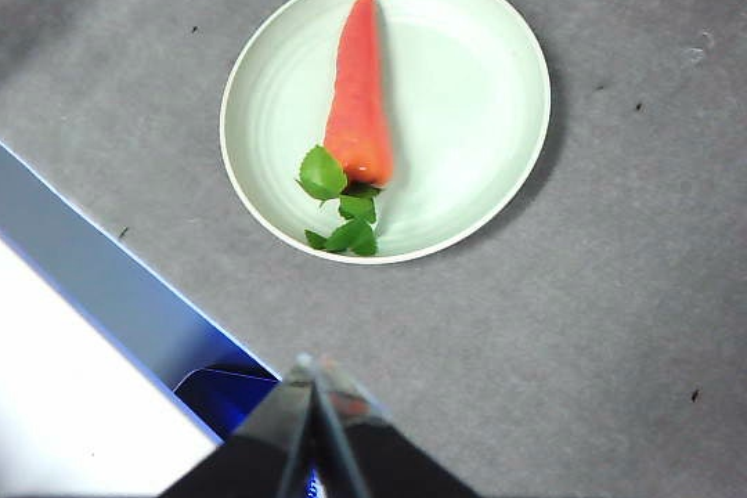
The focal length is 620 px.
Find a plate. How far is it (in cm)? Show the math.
Position in the image: (471, 80)
Endpoints: (220, 114), (549, 114)
Size in pixels = 549 − 220 = 329 px
Actual size ≈ 19.8 cm
Distance from the camera = focal length × actual size ÷ size in pixels = 620 × 19.8 ÷ 329 = 37.3 cm
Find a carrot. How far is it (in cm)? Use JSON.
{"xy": [358, 85], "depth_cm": 37.3}
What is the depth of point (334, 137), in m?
0.352
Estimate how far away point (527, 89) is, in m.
0.366
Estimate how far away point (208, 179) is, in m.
0.419
